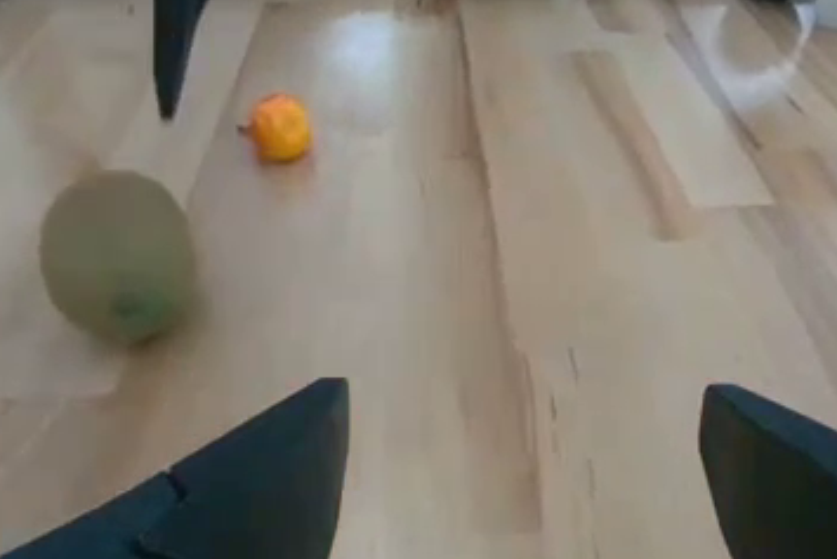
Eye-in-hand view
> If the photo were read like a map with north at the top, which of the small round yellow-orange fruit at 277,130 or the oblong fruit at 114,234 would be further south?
The oblong fruit
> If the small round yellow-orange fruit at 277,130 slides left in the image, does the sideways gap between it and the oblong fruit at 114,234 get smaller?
Yes
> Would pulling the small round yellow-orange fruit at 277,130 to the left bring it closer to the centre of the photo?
No
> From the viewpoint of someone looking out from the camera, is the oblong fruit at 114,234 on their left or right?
Left
